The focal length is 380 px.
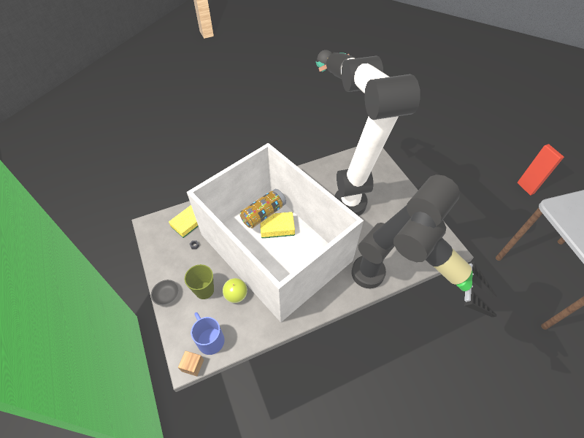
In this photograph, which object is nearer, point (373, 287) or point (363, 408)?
point (373, 287)

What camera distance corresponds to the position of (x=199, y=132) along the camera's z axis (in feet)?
8.40

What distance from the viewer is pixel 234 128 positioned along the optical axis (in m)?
2.58

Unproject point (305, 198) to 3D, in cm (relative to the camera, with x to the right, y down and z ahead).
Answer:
(4.2, -6.2, 118.7)

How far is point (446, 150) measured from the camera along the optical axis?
2.46 metres

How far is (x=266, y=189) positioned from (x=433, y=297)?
106.9 cm

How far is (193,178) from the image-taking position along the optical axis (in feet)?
7.61

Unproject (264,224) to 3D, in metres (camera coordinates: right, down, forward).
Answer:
(-0.088, 0.018, 1.234)

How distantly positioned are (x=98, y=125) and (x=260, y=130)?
1104 mm

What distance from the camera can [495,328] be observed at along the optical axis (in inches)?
70.15

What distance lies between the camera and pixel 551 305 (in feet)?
6.07

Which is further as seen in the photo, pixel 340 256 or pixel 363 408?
pixel 363 408

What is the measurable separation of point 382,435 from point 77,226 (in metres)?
1.85

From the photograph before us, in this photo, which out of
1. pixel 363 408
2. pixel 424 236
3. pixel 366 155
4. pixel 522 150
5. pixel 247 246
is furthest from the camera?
pixel 522 150

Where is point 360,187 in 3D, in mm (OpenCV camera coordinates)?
(214, -100, 1197)

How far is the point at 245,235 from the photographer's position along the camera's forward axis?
1254 mm

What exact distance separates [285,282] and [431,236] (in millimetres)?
352

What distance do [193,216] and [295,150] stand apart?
1318 mm

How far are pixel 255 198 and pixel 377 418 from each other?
1036 millimetres

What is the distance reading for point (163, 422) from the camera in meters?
1.55

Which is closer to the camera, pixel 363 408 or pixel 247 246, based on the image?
pixel 247 246

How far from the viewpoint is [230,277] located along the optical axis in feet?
3.83

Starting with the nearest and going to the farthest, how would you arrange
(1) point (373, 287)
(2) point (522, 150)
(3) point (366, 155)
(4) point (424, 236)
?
1. (4) point (424, 236)
2. (3) point (366, 155)
3. (1) point (373, 287)
4. (2) point (522, 150)
